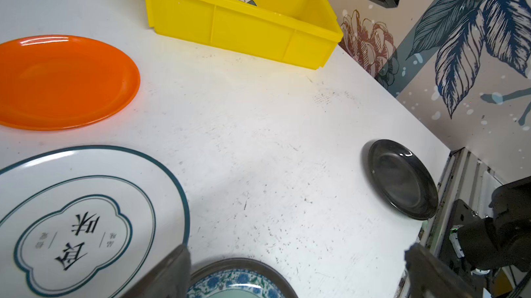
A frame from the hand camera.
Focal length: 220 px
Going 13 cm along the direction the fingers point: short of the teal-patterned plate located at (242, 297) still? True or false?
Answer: False.
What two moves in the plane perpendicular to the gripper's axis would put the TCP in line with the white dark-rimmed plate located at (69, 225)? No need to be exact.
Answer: 21 cm to the left, then 8 cm down.
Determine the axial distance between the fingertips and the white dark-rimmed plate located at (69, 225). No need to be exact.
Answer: Approx. 8 cm.
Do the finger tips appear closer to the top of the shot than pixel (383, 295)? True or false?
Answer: True.
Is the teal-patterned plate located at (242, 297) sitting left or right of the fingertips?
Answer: Left.
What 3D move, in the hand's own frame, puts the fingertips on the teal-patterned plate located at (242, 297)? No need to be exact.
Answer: 6 cm to the left, then 16 cm down, then 6 cm forward.
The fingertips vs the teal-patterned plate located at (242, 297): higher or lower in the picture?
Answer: Higher.
